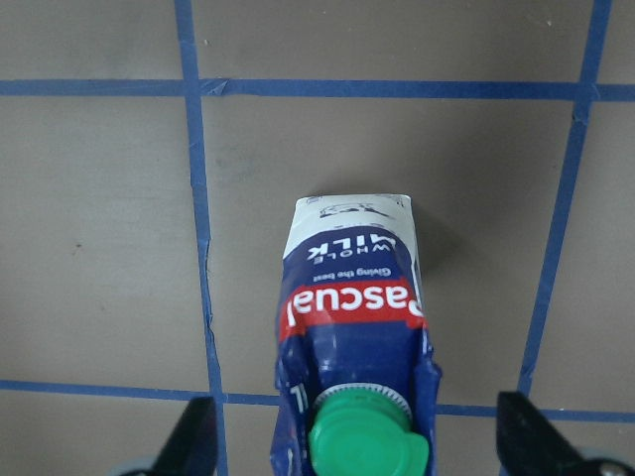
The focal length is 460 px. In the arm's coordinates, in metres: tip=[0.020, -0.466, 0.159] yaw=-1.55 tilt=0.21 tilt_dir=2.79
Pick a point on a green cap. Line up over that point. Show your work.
Green cap: at (360, 436)
Going straight down, the gripper lands at: (353, 404)
Offset right in the image ≈ 0.003 m
Offset up in the image ≈ 0.008 m, ignoring height (the point only appears below the landing spot because of the viewpoint)
Image right, in the arm's axes = (cos(yaw), sin(yaw)) = (cos(-1.55), sin(-1.55)) = (0.021, -1.000)
Image up, in the arm's axes = (-sin(yaw), cos(yaw)) = (1.000, 0.021)
Move = offset right * image right + offset up * image up = 0.003 * (0.021, -1.000) + 0.008 * (1.000, 0.021) = (0.008, -0.003) m
Goal = tip + move = (0.020, -0.466) + (0.008, -0.003) = (0.028, -0.469) m
Distance to move = sqrt(0.008^2 + (-0.003)^2) = 0.009 m
Lined up already (within 0.02 m)? 0.009 < 0.02, so yes
